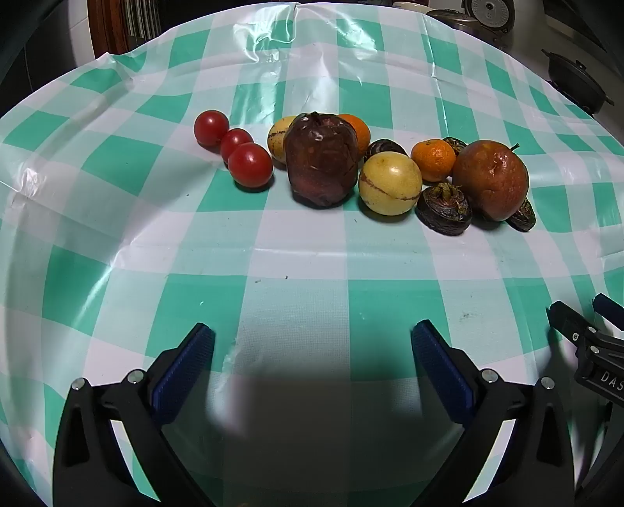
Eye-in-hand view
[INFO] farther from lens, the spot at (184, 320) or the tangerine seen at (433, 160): The tangerine seen at (433, 160)
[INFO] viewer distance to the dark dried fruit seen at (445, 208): 14.4 centimeters
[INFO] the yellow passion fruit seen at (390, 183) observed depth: 13.5 centimeters
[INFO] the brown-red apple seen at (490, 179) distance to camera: 12.8 centimeters
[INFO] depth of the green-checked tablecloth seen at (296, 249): 14.7 centimeters
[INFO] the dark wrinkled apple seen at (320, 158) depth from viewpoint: 13.1 centimeters
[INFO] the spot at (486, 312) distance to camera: 11.7 centimeters
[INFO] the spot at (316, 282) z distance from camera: 13.3 centimeters
